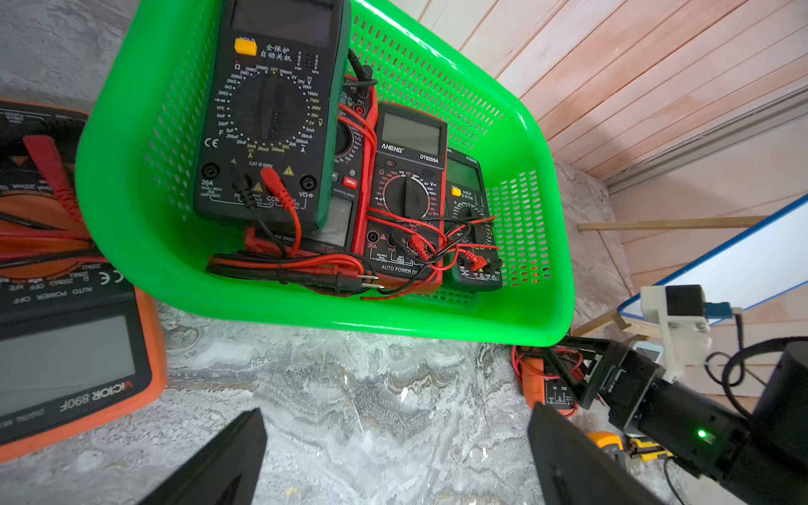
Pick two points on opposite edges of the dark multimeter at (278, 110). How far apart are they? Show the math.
True span ≈ 7.7 cm
Opposite edges: (208, 102), (337, 117)
Span in the image = √((337 − 208)² + (117 − 102)²) = 130 px
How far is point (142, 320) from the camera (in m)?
0.158
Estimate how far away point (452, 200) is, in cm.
32.1
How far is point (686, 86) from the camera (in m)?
0.457
